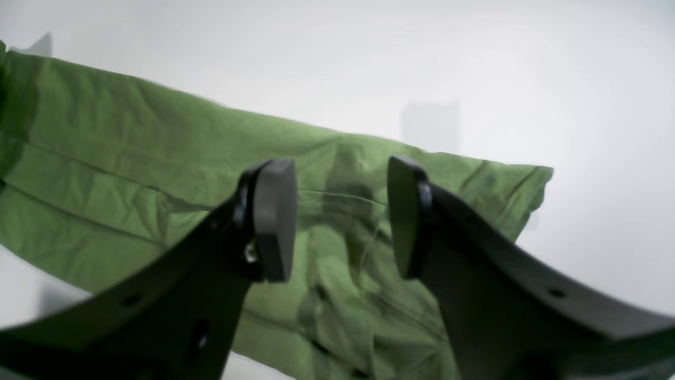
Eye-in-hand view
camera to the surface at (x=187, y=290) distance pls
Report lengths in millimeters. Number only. 62
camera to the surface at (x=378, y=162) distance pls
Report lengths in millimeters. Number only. 235
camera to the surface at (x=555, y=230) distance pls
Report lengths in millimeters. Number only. 231
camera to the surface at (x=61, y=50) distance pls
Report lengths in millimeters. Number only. 252
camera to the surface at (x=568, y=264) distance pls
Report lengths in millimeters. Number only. 228
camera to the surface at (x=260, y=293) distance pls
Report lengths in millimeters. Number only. 230
